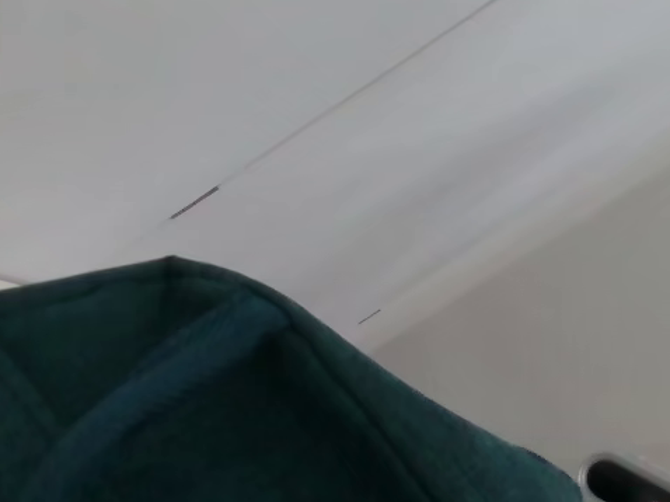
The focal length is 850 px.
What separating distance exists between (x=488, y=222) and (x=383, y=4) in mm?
694

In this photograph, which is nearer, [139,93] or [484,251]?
[139,93]

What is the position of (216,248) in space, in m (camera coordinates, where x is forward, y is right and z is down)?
(0.733, -0.102, -0.002)

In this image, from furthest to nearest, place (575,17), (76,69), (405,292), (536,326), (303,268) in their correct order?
(536,326)
(405,292)
(303,268)
(575,17)
(76,69)

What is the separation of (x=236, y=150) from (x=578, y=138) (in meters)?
0.580

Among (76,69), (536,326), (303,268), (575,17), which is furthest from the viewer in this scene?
(536,326)

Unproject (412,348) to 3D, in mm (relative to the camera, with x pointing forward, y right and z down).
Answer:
(1636, 149, 187)

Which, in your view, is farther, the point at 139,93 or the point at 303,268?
the point at 303,268

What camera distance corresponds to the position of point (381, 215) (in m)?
0.890

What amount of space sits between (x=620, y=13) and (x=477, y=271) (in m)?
0.782

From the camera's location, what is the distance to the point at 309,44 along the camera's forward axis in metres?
0.517

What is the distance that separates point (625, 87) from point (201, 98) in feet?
2.014

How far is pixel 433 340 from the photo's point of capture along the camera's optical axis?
1.632 m

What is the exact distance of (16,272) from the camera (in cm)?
58.6

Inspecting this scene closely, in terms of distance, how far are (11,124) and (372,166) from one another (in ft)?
1.208

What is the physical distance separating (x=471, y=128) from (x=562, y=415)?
3.010 ft

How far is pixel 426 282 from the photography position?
1.338 metres

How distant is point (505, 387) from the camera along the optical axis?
1.593 meters

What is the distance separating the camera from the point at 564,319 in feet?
5.234

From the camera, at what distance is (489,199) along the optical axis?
107.4cm

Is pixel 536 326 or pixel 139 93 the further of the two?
pixel 536 326

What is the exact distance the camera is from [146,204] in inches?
23.30

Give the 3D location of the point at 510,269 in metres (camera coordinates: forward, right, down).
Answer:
(1.623, 0.333, 0.036)
